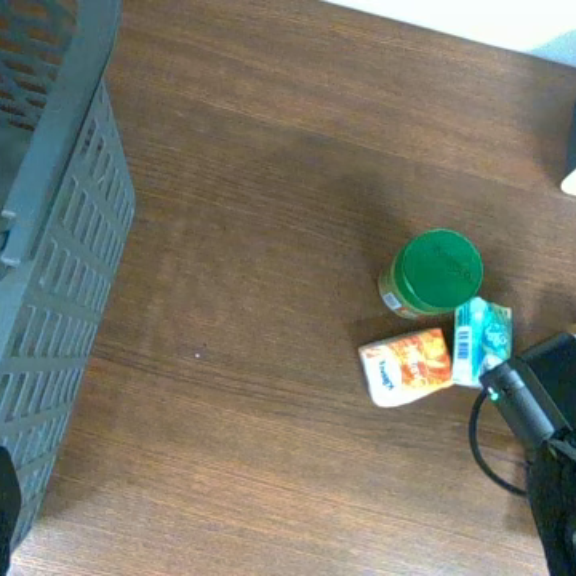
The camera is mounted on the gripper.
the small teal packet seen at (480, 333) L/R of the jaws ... right
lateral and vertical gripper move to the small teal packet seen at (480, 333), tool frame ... right: 7 in, then down: 6 in
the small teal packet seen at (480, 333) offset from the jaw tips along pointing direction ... 13 in
